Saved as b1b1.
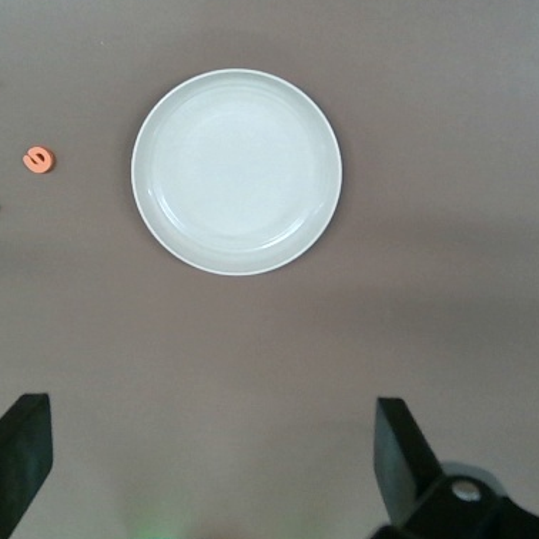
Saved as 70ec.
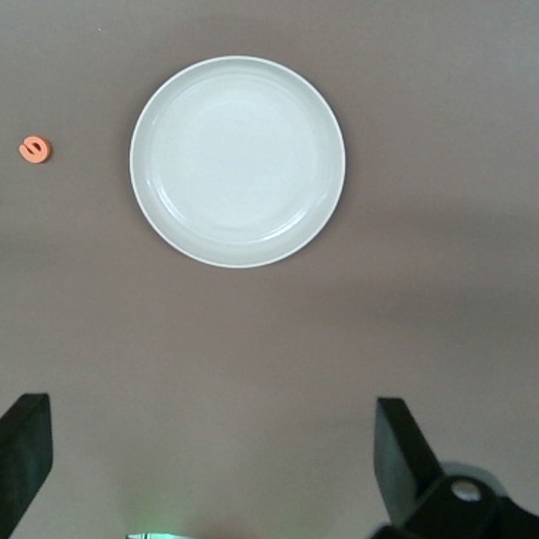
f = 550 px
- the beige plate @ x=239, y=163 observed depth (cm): 52.7
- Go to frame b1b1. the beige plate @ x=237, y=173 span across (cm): 20.0
